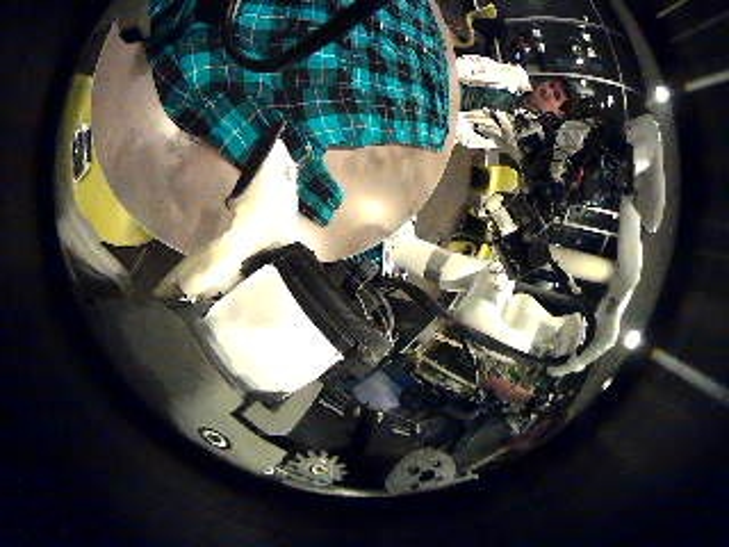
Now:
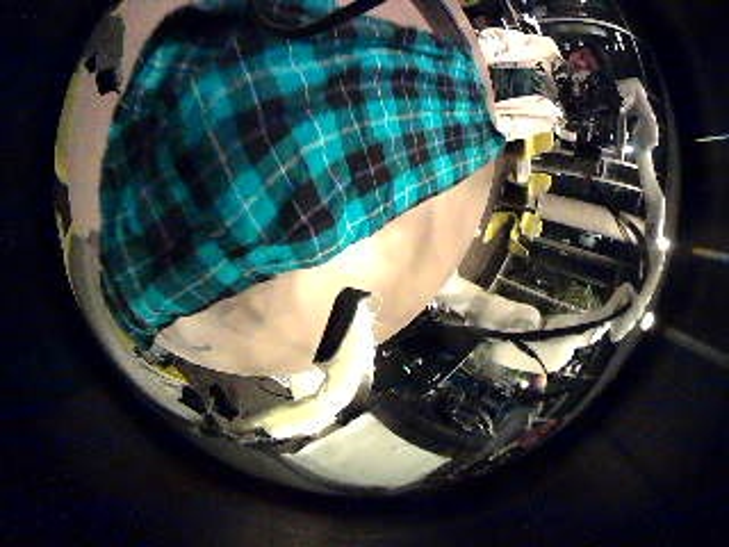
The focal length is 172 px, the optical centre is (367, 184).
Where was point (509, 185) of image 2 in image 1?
[470, 218]
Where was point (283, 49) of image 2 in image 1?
out of view
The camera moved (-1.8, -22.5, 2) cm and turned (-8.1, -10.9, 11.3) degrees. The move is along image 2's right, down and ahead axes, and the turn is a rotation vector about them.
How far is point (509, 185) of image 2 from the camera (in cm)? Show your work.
Same point in image 1: (470, 218)
Lens distortion: too large to triangulate
Depth by eye ≈ 252.8 cm
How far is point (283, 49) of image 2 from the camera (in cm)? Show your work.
Same point in image 1: out of view, so can't triangulate
Depth by eye ≈ 11.0 cm
